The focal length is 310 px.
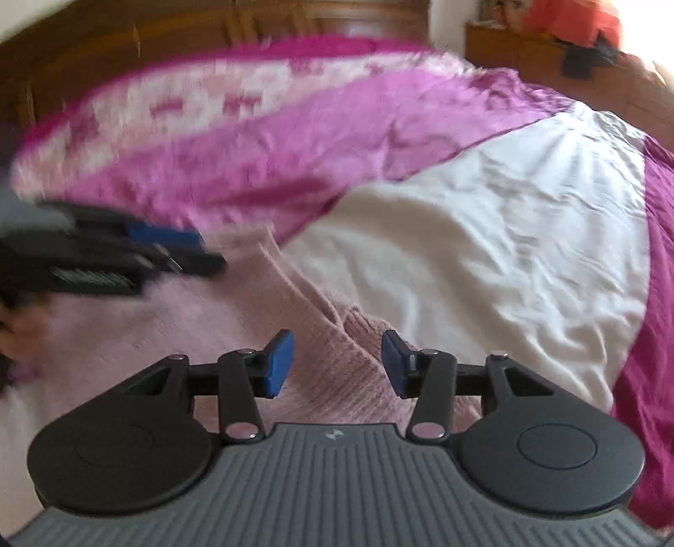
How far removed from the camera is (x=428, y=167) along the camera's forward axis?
1.161 ft

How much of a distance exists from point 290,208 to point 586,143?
624 mm

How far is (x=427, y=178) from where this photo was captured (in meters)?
0.331

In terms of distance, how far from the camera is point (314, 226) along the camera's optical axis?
0.285 m

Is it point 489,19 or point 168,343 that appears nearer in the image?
point 168,343

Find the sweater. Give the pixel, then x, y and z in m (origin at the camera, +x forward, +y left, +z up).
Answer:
[219,324], at (0.214, 0.084, -0.044)

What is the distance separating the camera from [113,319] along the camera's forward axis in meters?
0.201

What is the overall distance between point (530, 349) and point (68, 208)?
1.105ft

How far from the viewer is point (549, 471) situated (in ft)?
0.122

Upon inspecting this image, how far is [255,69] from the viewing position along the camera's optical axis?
655 millimetres

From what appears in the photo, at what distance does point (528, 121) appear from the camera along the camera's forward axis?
1.774 feet

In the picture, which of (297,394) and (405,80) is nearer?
(297,394)

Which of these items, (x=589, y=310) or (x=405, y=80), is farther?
(x=405, y=80)

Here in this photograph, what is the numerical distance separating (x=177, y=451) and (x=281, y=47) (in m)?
0.982

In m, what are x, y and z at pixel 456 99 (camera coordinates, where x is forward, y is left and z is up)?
(0.615, -0.279, 0.377)

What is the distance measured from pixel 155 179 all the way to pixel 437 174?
0.374 metres

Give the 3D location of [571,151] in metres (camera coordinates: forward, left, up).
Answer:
(0.421, -0.424, 0.202)

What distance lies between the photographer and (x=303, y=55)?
30.03 inches
